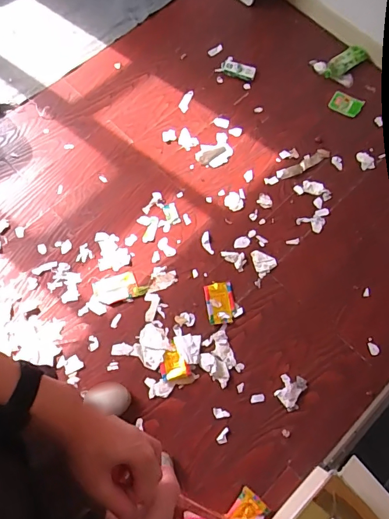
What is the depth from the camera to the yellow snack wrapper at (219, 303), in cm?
137.5
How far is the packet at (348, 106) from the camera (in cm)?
159.1
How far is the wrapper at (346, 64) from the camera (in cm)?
160.8
